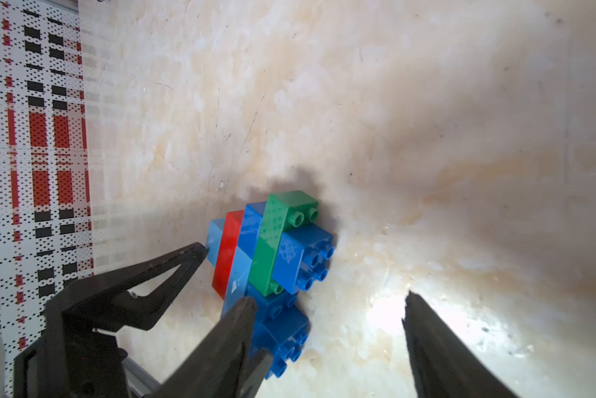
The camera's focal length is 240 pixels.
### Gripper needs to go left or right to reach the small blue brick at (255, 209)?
The small blue brick at (255, 209)? left.

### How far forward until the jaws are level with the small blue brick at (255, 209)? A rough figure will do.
Approx. 8 cm.

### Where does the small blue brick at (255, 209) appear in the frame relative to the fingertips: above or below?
The small blue brick at (255, 209) appears above the fingertips in the frame.

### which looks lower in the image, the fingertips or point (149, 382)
In the image, point (149, 382) appears lower than the fingertips.

